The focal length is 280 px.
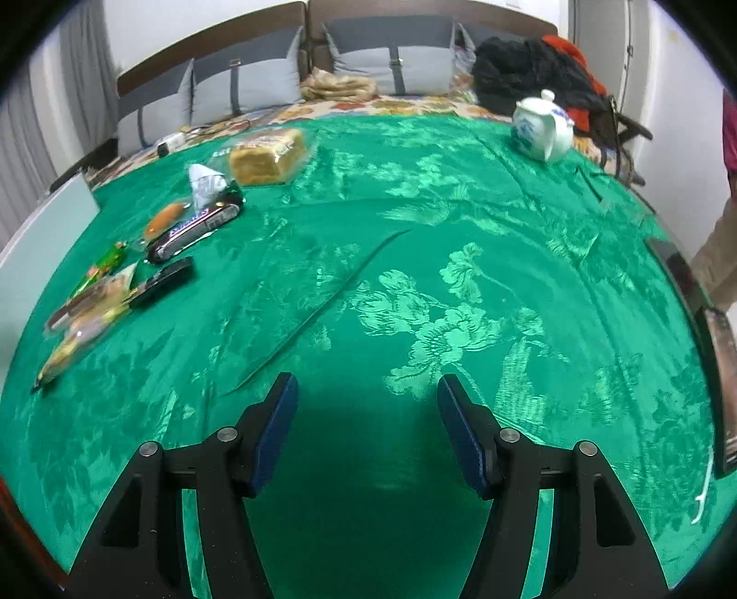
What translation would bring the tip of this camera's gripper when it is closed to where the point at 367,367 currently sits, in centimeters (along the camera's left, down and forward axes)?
(0.0, -0.5, 1.1)

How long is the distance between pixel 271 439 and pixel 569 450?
95 mm

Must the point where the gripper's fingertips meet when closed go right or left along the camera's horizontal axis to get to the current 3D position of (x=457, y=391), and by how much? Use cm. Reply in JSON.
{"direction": "right", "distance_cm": 3.3}

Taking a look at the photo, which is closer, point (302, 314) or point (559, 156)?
point (302, 314)

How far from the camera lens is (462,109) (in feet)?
2.59

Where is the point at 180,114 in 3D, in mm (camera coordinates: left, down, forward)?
(913, -934, 945)

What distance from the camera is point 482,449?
0.224 feet

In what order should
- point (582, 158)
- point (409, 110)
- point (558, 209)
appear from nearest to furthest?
point (558, 209), point (582, 158), point (409, 110)

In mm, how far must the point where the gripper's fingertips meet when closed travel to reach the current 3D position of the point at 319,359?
30

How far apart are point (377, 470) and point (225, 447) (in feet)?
0.23

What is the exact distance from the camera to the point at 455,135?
35.9cm

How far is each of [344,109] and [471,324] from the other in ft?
3.06

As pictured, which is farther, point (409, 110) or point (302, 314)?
point (409, 110)

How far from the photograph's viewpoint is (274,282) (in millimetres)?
181

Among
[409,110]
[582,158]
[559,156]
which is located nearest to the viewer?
[559,156]

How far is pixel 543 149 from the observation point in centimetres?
28.2

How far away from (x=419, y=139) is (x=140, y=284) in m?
0.37

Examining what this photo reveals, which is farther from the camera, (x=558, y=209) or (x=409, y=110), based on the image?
(x=409, y=110)

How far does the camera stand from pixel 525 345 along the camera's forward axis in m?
0.14

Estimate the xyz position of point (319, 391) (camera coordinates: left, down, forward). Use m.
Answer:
(0.022, 0.043, 0.133)

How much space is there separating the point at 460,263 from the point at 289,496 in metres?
0.17

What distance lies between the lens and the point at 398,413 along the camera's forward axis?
12.5cm

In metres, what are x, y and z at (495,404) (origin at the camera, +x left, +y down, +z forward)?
(-0.063, 0.048, 0.121)

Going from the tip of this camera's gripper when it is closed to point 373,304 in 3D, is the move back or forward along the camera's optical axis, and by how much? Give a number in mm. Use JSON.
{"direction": "forward", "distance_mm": 36}

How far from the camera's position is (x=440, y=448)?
112 mm

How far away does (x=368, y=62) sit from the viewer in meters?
0.86

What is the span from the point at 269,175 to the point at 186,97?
1.36m
